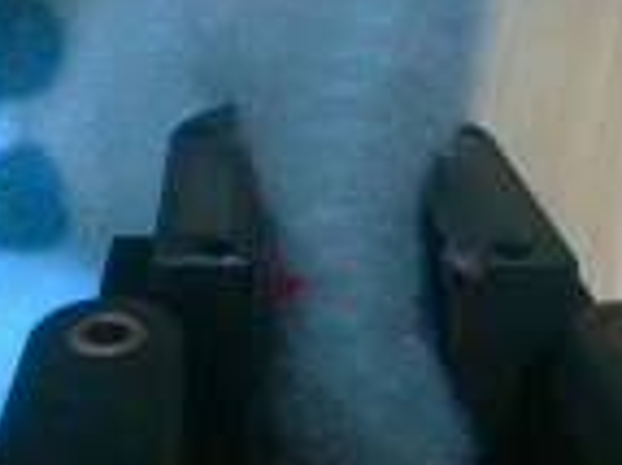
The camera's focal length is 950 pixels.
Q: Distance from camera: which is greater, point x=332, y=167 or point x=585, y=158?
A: That's point x=585, y=158.
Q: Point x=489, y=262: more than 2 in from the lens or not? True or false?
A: true
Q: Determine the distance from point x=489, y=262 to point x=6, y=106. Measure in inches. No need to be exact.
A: My estimate is 2 in.
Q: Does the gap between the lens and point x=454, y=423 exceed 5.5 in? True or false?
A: false
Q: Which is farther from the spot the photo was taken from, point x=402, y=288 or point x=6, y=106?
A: Point x=6, y=106, I'd say.
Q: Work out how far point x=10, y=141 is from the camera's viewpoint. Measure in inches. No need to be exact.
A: That's 4 in.
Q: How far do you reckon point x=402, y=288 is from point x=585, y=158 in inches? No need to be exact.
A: Somewhere around 6 in.
